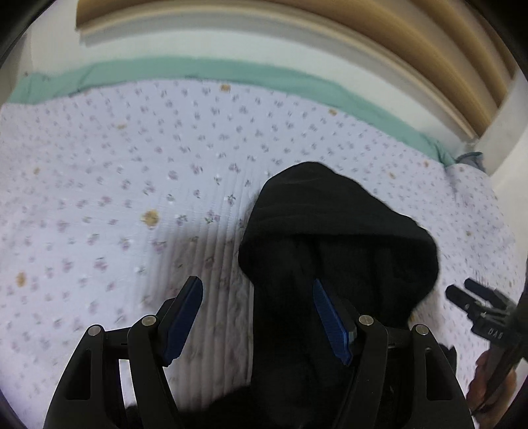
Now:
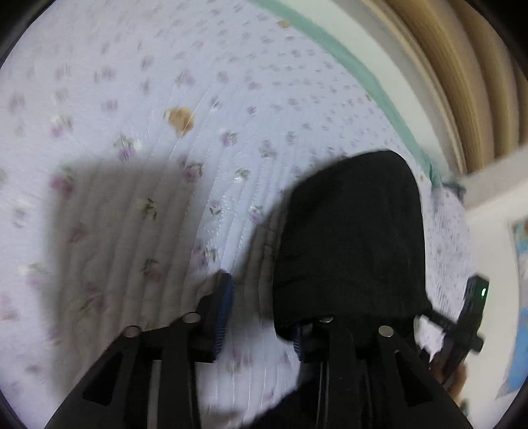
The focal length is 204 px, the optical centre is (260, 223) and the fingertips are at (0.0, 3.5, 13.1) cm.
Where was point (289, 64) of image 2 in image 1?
[240, 124]
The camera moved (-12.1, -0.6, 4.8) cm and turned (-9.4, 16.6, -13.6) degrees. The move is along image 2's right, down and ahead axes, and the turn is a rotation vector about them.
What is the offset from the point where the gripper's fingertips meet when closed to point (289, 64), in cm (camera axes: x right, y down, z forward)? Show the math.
In image 1: (240, 124)
Lens distortion: too large to triangulate
Depth by eye: about 20.0 cm
Right of the camera: about 3.8 cm
Down from the camera: about -20.3 cm
From the fingertips = (right, down, depth) - fingertips = (3.8, -20.3, 20.0) - (0.0, 3.5, 13.1) = (3.8, -23.8, 6.9) cm
Between the fingers? no
